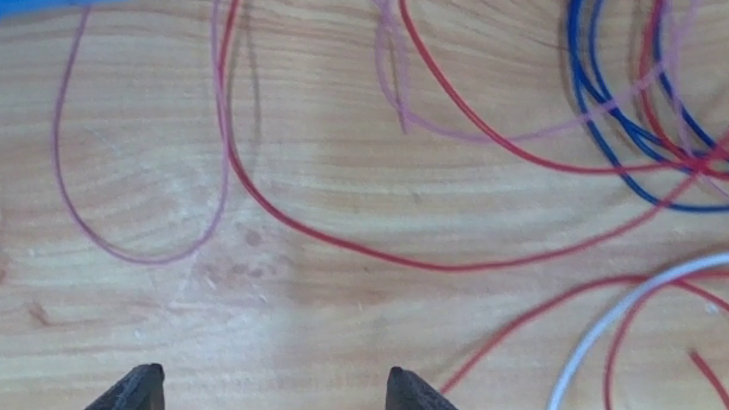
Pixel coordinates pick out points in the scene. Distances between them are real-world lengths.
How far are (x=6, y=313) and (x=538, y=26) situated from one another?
7.66 inches

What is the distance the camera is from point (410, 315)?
251mm

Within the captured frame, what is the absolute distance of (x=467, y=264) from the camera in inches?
9.86

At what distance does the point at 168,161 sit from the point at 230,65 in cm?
3.6

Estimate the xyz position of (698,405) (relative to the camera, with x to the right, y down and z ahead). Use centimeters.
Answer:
(10.7, 6.5, 25.5)

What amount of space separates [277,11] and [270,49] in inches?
0.45

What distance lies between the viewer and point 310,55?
244mm

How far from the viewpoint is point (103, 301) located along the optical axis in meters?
0.25

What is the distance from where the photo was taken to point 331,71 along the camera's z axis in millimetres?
244

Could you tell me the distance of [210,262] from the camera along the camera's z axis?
249 mm

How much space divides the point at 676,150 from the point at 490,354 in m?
0.08

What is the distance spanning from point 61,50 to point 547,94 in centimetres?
15.2

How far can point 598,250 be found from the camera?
0.25 metres

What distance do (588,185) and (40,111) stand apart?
175 mm

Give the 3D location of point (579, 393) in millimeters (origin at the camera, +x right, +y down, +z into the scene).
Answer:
(70, 62, 254)

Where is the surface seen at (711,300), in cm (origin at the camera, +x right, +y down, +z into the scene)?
(10.8, 3.0, 25.2)

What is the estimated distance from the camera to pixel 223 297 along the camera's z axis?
0.821ft

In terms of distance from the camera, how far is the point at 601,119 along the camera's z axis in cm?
24.7
